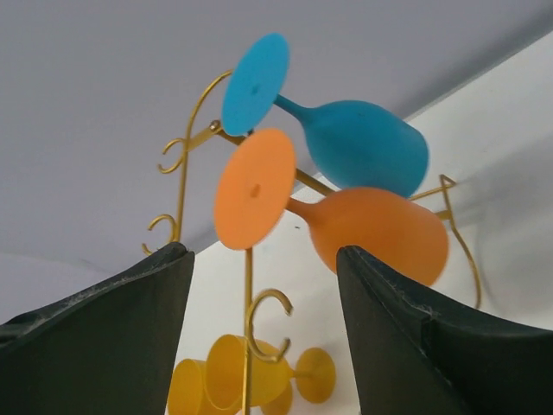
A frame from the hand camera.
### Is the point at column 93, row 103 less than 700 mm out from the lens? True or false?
true

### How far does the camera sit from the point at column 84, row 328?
Looks like 2.7 in.

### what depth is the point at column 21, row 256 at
It's roughly 33.7 in from the lens.

